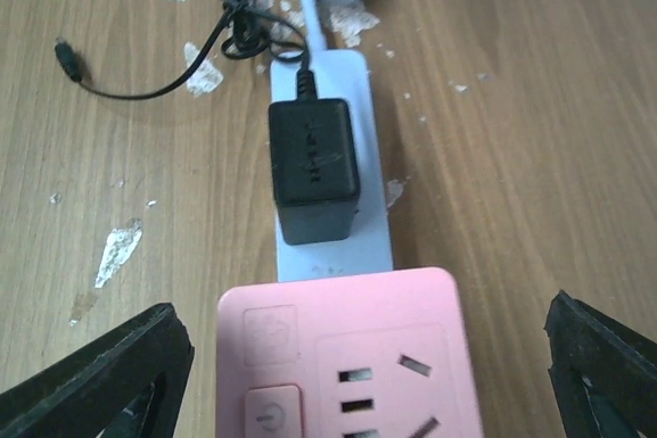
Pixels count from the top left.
If this scene were split into depth-ordered layers for compositing, would the layer for the black adapter sit below the layer for the white power strip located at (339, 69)? Answer: no
If y increases upward from the bottom of the image, is the y of the socket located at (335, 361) minus the y of the black adapter negative or positive? Answer: negative
Towing the socket and the white power strip away from the lens together, is the socket the trailing one? Answer: yes
